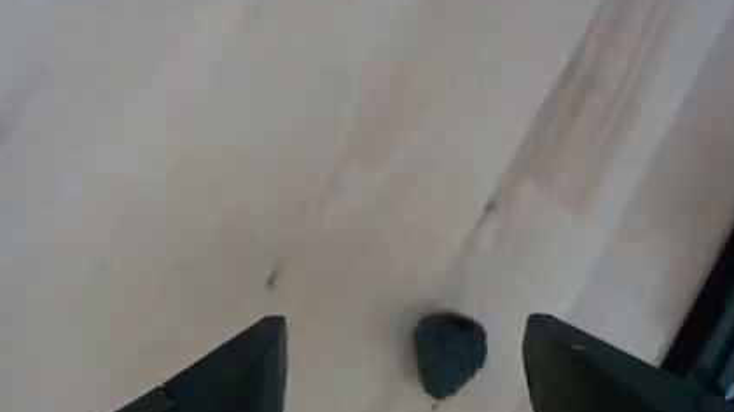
> Determine whether the small dark berry is narrower than 48 millimetres. Write 1 for yes and 0 for no.
1
> How far back from the lens is the small dark berry in millimetres?
About 181 millimetres.
